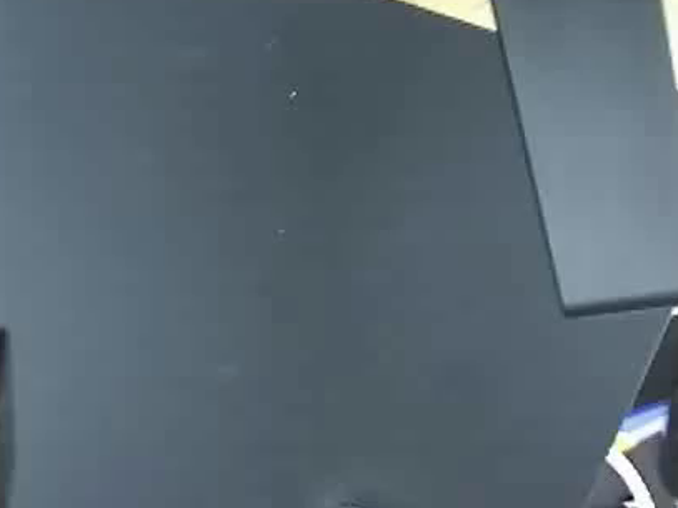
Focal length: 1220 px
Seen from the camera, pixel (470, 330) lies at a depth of 66.2cm.
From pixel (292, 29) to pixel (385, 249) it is 12.5cm.
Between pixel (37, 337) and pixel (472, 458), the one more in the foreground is pixel (37, 337).
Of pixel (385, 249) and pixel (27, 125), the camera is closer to pixel (27, 125).
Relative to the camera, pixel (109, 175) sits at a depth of 55.3cm.
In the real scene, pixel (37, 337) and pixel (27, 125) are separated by 10.3cm, point to point.
